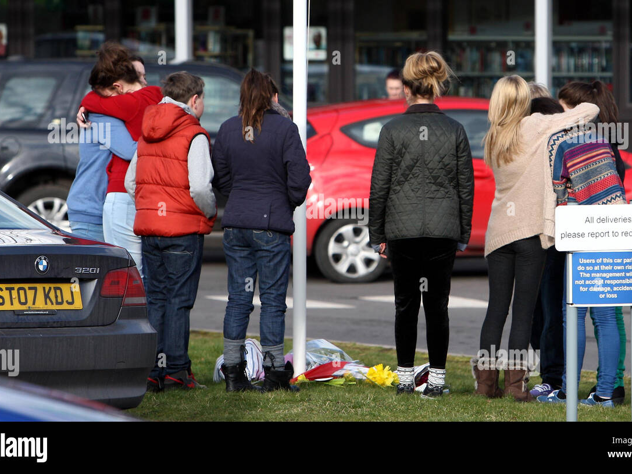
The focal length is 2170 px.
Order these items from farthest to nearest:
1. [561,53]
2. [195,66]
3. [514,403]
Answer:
1. [561,53]
2. [195,66]
3. [514,403]

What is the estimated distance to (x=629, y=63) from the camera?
114ft

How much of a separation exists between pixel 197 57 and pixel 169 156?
956 inches

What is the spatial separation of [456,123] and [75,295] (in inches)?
125

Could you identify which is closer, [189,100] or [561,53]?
[189,100]

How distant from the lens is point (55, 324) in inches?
351

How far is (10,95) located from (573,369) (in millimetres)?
14497

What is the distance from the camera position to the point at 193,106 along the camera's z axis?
1219 centimetres

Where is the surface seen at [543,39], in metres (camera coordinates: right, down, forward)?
(2.58, -2.25, 24.65)

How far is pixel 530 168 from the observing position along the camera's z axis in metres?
11.5

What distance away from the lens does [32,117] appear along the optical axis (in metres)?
22.7

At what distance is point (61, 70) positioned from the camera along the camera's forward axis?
22.8 meters

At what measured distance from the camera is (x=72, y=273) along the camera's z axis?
904cm

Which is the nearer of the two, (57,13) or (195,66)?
(195,66)

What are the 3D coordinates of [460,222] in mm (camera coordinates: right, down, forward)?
(766, -77, 11477)

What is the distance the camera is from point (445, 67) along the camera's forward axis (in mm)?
11611

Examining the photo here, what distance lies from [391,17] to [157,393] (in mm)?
24534

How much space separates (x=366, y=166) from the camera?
2157 cm

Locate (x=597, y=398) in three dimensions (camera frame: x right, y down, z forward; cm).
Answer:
(149, 85, 1147)

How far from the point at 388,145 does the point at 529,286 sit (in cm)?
106

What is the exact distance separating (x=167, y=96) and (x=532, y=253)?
2.27 m

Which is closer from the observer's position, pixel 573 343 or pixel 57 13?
pixel 573 343

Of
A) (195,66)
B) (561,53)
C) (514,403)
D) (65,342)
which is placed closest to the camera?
(65,342)
